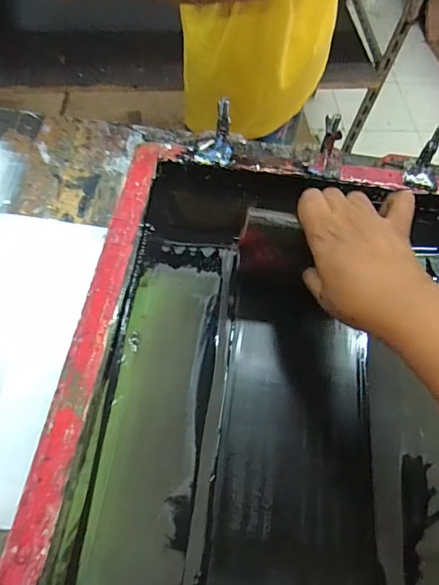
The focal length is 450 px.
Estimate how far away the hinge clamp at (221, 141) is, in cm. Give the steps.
Opposite edges: (228, 100), (200, 163)
Real size ≈ 7.6 cm
Size in the image = √((228 - 200)² + (163 - 100)²) = 69 px
Distance from the camera = focal length · real size / size in the image = 450 · 7.6 / 69 = 49.6 cm
